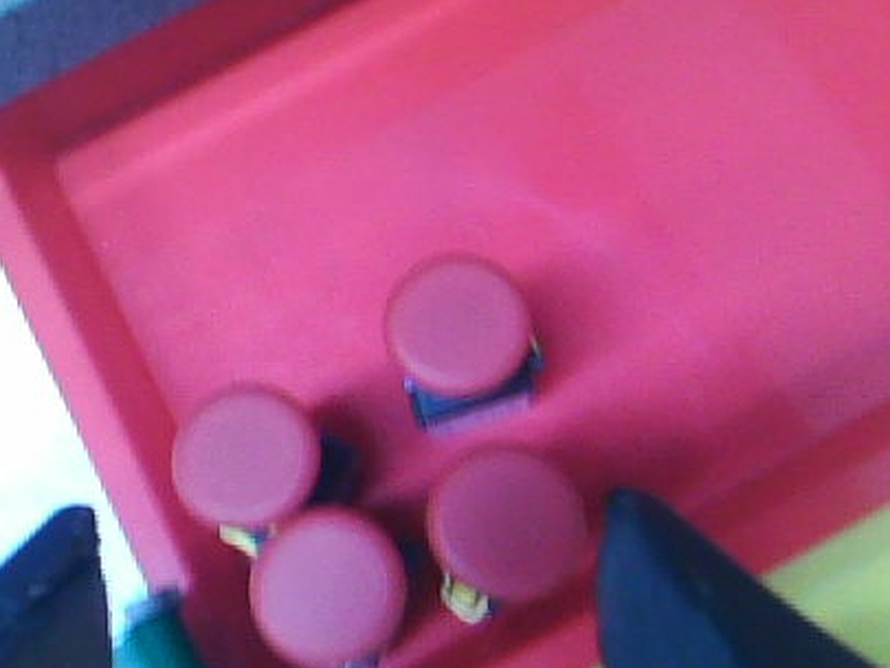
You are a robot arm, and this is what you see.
If the robot picked up the red button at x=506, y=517, it would carry it to the red tray at x=730, y=91 by moving it to the right in the frame.
The red button is the target; the vertical direction the red tray at x=730, y=91 needs to travel in the image is down.
